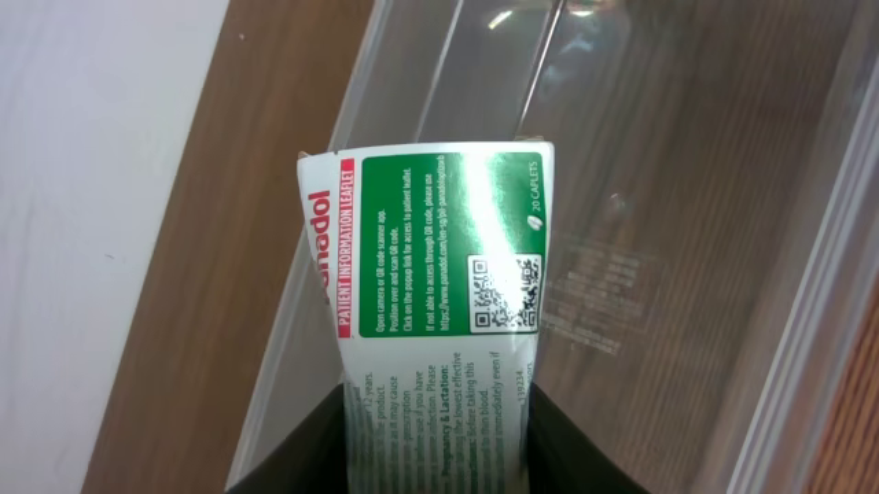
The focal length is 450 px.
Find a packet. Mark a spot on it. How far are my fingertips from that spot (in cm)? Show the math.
Where the fingertips would meet: at (436, 405), depth ≈ 9.5 cm
Packet: at (429, 213), depth ≈ 8.3 cm
Ahead = object depth - fingertip depth = 8.3 - 9.5 = -1.2 cm
Right of the fingertips ≈ -0.1 cm
Down from the fingertips ≈ -4.0 cm
Straight-line distance = √(ahead² + right² + down²) = √((-1.2)² + (-0.1)² + (-4.0)²) = 4.2 cm
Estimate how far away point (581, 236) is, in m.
0.197
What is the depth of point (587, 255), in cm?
19.4
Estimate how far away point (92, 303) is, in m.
0.400
